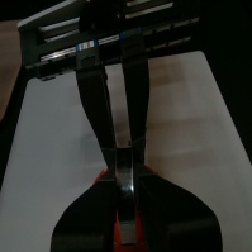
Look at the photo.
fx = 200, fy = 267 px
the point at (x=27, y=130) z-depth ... 24.8 cm
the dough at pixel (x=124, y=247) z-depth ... 14.8 cm
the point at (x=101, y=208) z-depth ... 8.5 cm
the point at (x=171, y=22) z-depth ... 15.0 cm
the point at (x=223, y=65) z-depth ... 28.3 cm
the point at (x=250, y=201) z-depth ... 18.3 cm
